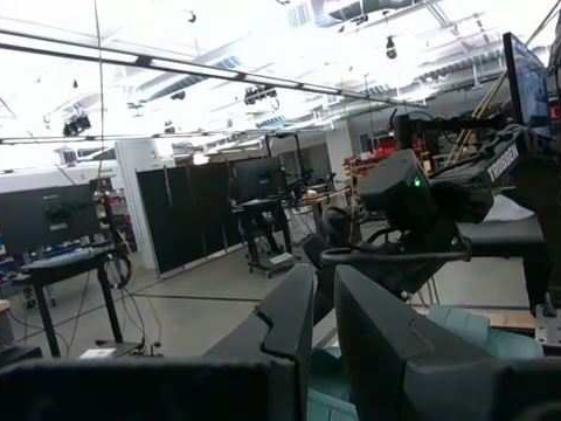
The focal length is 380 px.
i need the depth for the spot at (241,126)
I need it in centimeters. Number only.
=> 541.2
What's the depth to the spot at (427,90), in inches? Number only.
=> 189.6
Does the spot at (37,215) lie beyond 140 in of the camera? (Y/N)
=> N
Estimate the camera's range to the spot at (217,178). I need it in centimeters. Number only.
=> 579.8
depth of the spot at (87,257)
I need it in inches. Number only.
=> 112.1
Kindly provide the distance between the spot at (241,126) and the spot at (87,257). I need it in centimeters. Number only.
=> 312.3
